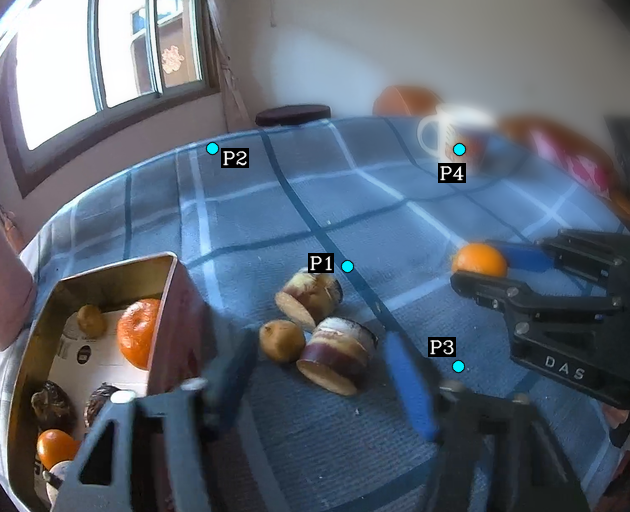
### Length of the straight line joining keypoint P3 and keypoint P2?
0.364 m

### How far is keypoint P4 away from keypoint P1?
0.273 m

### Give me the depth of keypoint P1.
0.202 m

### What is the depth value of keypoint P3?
0.129 m

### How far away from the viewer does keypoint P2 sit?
0.315 m

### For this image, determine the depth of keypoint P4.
0.314 m

